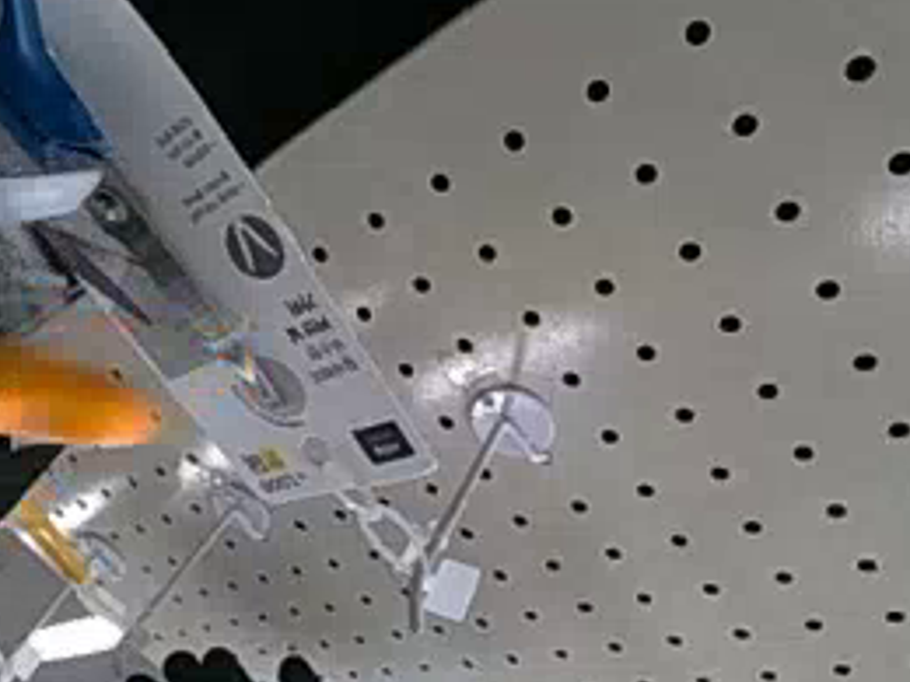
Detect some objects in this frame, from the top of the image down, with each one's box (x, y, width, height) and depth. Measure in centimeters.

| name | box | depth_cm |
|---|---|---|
| metal pegboard hook | [406, 385, 150, 248] | 29.6 |
| metal pegboard hook | [119, 472, 151, 182] | 39.7 |

